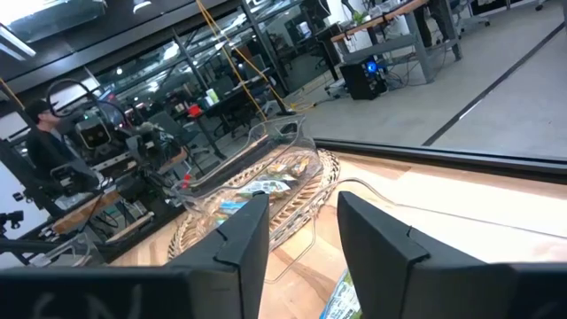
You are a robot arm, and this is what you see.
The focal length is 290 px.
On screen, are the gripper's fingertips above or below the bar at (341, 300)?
Above.
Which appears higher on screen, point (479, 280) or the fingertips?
The fingertips.
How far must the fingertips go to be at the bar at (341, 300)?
About 18 centimeters.
